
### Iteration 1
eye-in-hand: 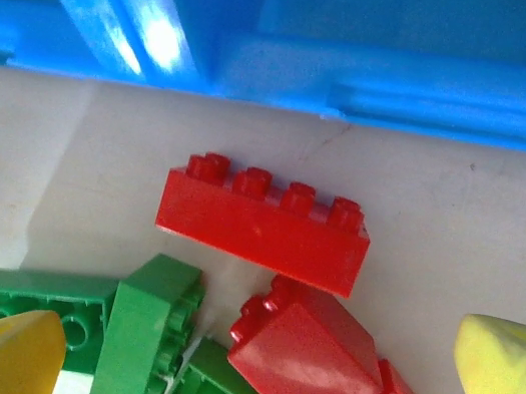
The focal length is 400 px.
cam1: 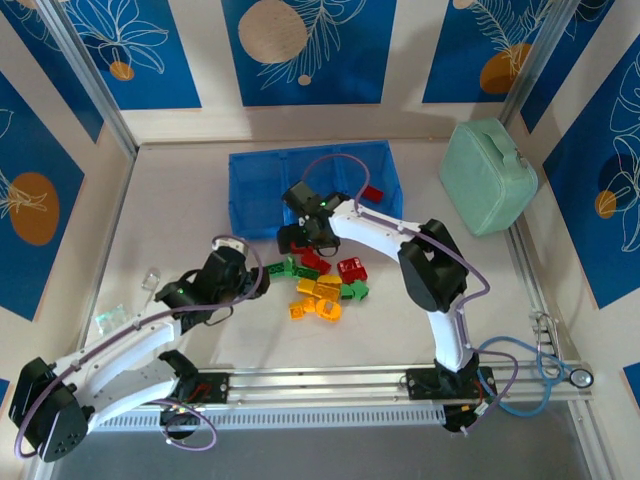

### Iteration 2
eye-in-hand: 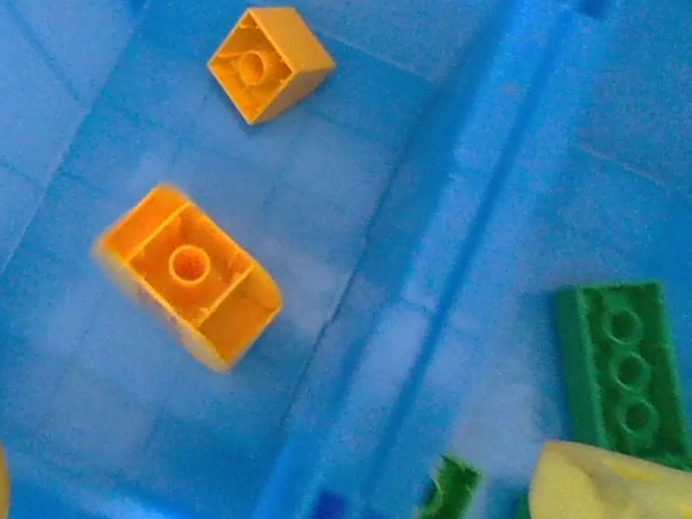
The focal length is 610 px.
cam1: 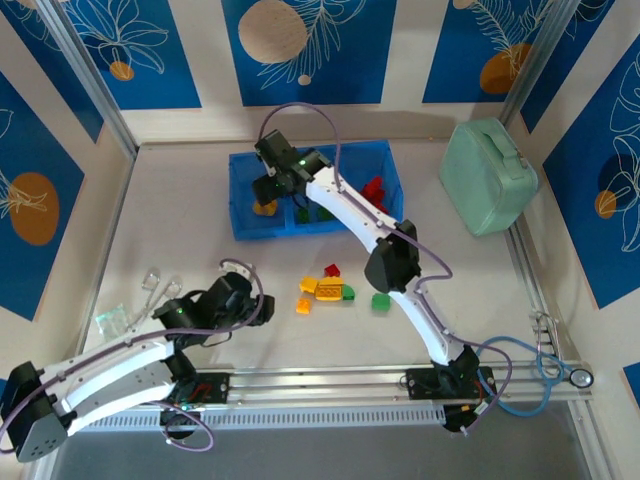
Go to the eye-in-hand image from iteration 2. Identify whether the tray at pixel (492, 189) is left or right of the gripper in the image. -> Right.
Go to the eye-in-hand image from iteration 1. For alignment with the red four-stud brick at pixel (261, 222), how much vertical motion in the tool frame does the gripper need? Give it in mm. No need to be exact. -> 12 mm up.
